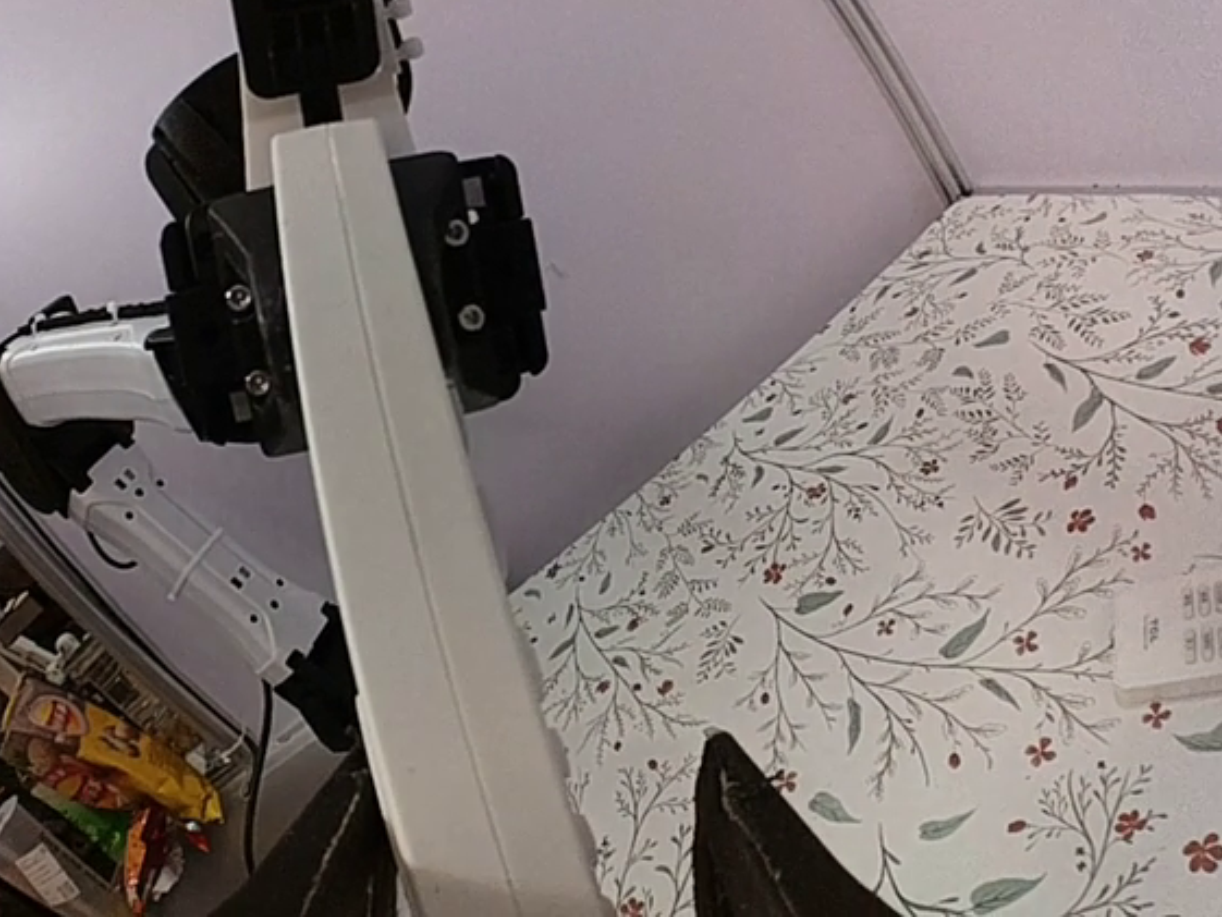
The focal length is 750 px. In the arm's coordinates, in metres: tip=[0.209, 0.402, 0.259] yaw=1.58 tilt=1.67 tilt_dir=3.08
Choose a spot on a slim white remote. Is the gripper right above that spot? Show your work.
Slim white remote: pixel (1151, 634)
Spot straight below the gripper: (542, 771)
Error right in the image: about 0.151 m
Error up in the image: about 0.113 m
Image right, in the arm's axes = (cos(yaw), sin(yaw)) = (cos(1.58), sin(1.58)) = (-0.009, 1.000)
Image up, in the arm's axes = (-sin(yaw), cos(yaw)) = (-1.000, -0.009)
Move = error right * image right + error up * image up = 0.151 * (-0.009, 1.000) + 0.113 * (-1.000, -0.009) = (-0.114, 0.150) m
New position = tip + move = (0.209, 0.402) + (-0.114, 0.150) = (0.095, 0.552) m
Length of the move = sqrt((-0.114)^2 + 0.150^2) = 0.188 m
Lined up (within 0.02 m)? 0.188 >= 0.02, so no
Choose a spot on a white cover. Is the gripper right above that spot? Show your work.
White cover: pixel (870, 573)
Spot straight below the gripper: (542, 771)
Error right in the image: about 0.066 m
Error up in the image: about 0.281 m
Image right, in the arm's axes = (cos(yaw), sin(yaw)) = (cos(1.58), sin(1.58)) = (-0.009, 1.000)
Image up, in the arm's axes = (-sin(yaw), cos(yaw)) = (-1.000, -0.009)
Move = error right * image right + error up * image up = 0.066 * (-0.009, 1.000) + 0.281 * (-1.000, -0.009) = (-0.282, 0.063) m
New position = tip + move = (0.209, 0.402) + (-0.282, 0.063) = (-0.073, 0.465) m
Length of the move = sqrt((-0.282)^2 + 0.063^2) = 0.289 m
Lined up (within 0.02 m)? 0.289 >= 0.02, so no
